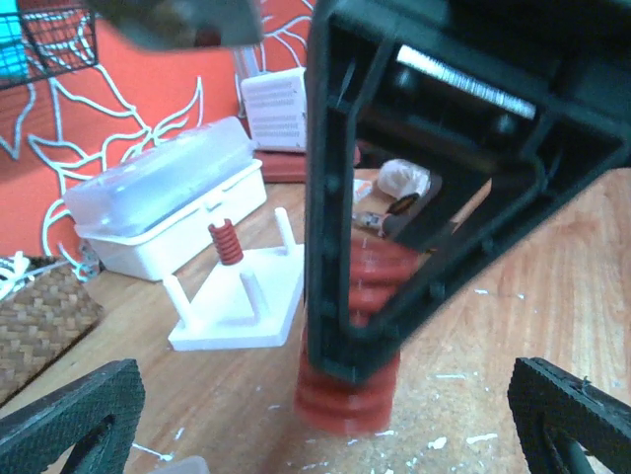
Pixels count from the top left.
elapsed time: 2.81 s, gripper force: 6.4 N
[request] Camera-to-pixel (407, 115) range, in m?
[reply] The depth is 0.073 m.
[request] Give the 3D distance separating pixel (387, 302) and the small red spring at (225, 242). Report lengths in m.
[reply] Straight line: 0.395 m.
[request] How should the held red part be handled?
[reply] Grip it gently and keep it upright.
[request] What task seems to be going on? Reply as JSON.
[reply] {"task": "placing red ridged parts onto the pegs of a white base"}
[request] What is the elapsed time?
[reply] 2.81 s
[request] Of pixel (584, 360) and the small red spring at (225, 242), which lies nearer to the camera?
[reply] That would be pixel (584, 360).
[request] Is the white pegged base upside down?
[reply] No, its pegs point up.
